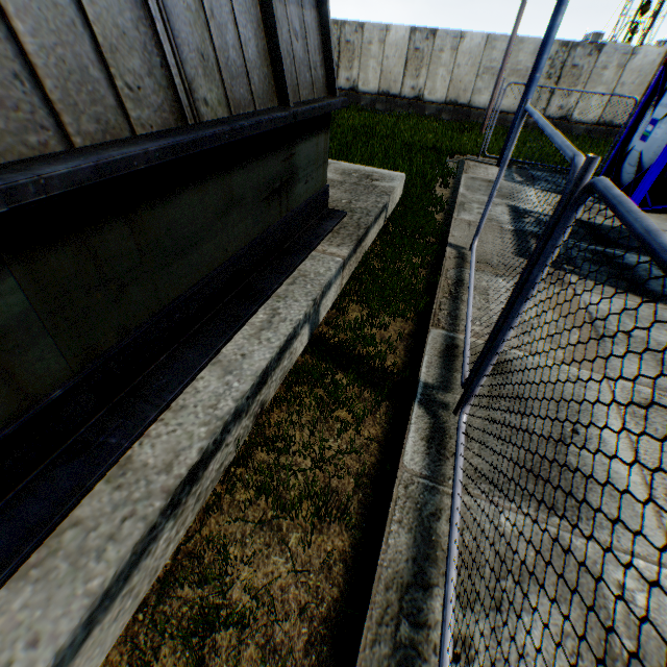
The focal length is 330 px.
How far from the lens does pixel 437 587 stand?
2117 mm

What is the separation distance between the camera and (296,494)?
2.65 m

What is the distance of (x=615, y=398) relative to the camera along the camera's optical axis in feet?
11.5

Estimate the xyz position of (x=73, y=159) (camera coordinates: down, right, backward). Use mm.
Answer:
(-813, -1218, -1562)

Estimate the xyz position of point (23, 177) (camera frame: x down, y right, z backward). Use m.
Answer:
(-0.63, -1.25, -1.34)

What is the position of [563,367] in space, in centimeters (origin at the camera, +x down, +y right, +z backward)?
(39, 261, -379)

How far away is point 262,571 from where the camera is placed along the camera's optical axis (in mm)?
2252

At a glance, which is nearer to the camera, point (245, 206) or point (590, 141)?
point (245, 206)

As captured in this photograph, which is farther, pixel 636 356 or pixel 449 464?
pixel 636 356

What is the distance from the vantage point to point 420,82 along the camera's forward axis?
57.7ft

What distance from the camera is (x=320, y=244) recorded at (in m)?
4.52

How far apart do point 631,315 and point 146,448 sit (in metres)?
6.11

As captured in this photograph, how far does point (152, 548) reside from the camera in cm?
190

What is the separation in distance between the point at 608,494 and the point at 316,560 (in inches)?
93.4

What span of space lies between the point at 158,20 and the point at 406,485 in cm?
358

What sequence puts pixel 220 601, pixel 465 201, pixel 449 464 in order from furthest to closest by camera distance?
pixel 465 201, pixel 449 464, pixel 220 601

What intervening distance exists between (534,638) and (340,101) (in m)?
5.35

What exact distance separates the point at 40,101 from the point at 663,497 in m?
4.84

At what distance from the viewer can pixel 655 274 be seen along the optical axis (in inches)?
229

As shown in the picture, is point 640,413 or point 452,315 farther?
point 452,315

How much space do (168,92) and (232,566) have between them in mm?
3172

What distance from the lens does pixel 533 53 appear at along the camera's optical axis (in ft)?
51.1

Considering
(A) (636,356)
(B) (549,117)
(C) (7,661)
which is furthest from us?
(B) (549,117)
